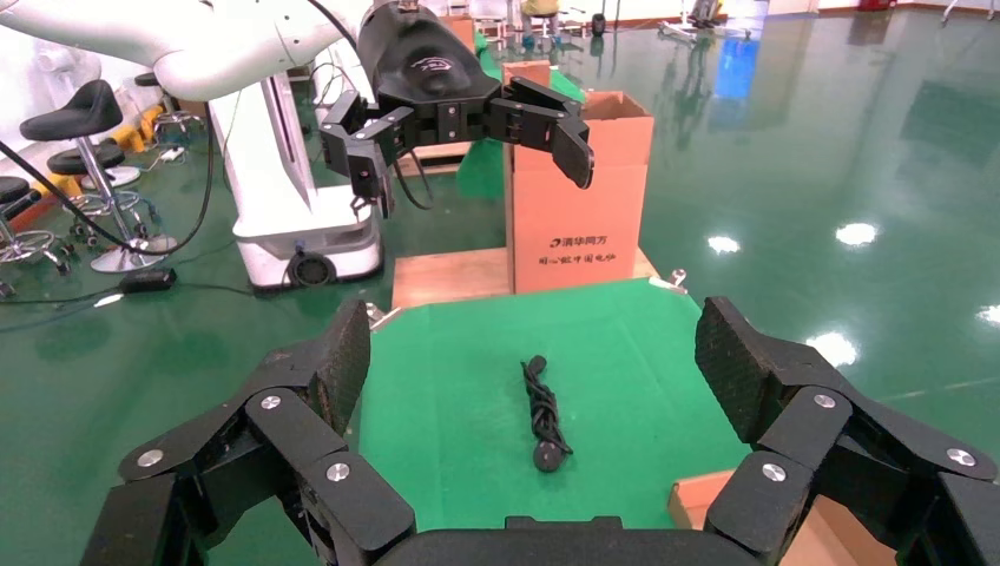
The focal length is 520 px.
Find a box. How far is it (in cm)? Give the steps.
Pixel: (571, 224)
Edge pixels: (506, 194), (644, 188)
Span in pixels = sqrt((644 - 506)^2 + (194 - 188)^2) = 138 px
True span ≈ 38.8 cm
Depth = focal length * true span / span in pixels = 520 * 38.8 / 138 = 146.2 cm
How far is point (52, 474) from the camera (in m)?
1.426
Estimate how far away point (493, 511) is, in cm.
59.7
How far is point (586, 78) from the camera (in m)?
4.227
